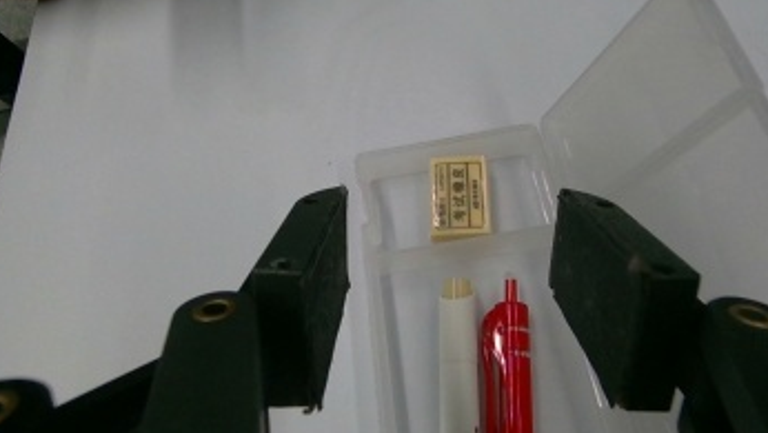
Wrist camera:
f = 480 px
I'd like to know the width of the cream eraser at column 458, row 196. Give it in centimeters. 2.1
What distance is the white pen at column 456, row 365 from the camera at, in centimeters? 15.7
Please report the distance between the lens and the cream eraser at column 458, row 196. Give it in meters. 0.180
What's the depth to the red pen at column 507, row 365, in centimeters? 15.4
